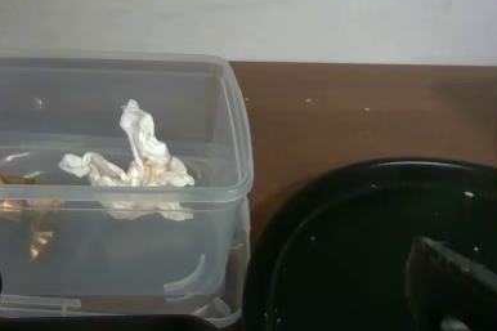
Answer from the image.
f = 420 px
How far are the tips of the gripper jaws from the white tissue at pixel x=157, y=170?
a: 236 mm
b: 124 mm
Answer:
a
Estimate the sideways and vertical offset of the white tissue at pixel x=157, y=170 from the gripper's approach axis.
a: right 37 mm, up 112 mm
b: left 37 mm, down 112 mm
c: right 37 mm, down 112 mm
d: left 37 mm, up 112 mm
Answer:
b
